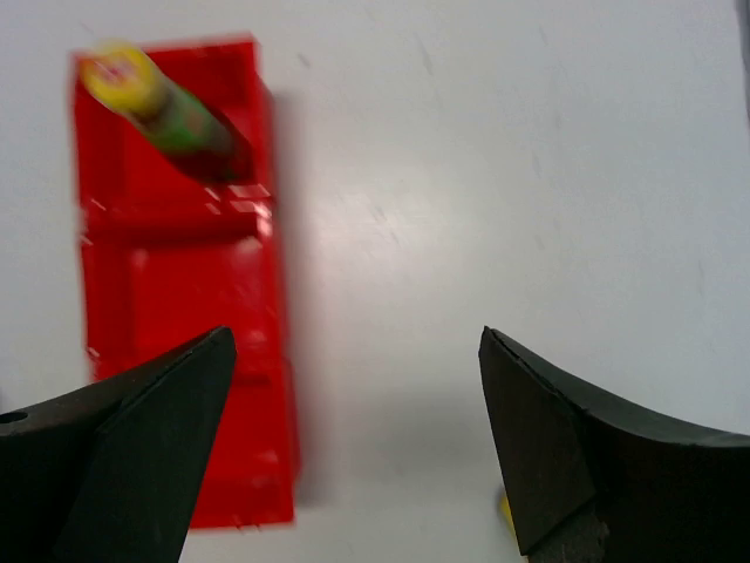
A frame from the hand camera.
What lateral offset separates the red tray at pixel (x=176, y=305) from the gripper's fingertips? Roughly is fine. Left: 7 inches.
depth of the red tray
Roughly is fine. Roughly 16 inches.
